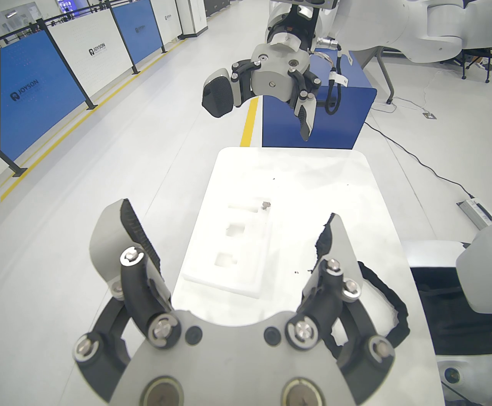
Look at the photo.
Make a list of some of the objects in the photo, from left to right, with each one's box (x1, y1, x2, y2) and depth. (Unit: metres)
1. white barrier panel: [48, 10, 132, 97], 2.606 m
2. blue barrier panel: [113, 0, 162, 63], 3.324 m
3. white barrier panel: [151, 0, 182, 44], 4.093 m
4. white foam tray: [183, 196, 274, 298], 0.486 m
5. blue box: [263, 49, 377, 149], 0.740 m
6. black fabric strap: [358, 261, 410, 348], 0.348 m

